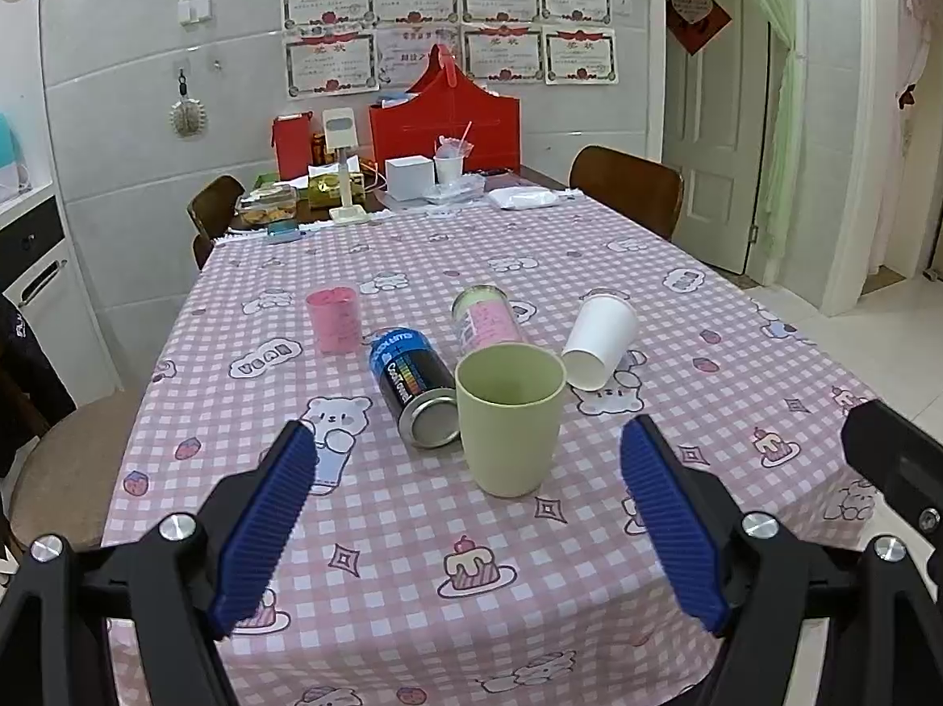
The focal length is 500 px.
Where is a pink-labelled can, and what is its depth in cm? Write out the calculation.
Position in the image: (481, 311)
Endpoints: (454, 324), (512, 310)
Apparent span = sqrt((512 - 454)^2 + (324 - 310)^2) = 60 px
True span ≈ 6.2 cm
Distance from the camera = focal length * true span / apparent span = 500 * 6.2 / 60 = 51.7 cm
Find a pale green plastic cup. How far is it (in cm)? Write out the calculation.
Position in the image: (508, 384)
Endpoints: (511, 343), (511, 497)
Apparent span = 497 - 343 = 154 px
True span ≈ 12.2 cm
Distance from the camera = focal length * true span / apparent span = 500 * 12.2 / 154 = 39.6 cm
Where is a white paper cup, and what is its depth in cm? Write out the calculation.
Position in the image: (607, 326)
Endpoints: (572, 331), (624, 353)
Apparent span = sqrt((624 - 572)^2 + (353 - 331)^2) = 56 px
True span ≈ 5.9 cm
Distance from the camera = focal length * true span / apparent span = 500 * 5.9 / 56 = 52.7 cm
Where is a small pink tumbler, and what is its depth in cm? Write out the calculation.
Position in the image: (333, 307)
Endpoints: (311, 324), (359, 318)
Apparent span = sqrt((359 - 311)^2 + (324 - 318)^2) = 48 px
True span ≈ 5.6 cm
Distance from the camera = focal length * true span / apparent span = 500 * 5.6 / 48 = 58.3 cm
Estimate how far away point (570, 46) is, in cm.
151.7
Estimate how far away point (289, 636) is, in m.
0.255
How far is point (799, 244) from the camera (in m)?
2.132
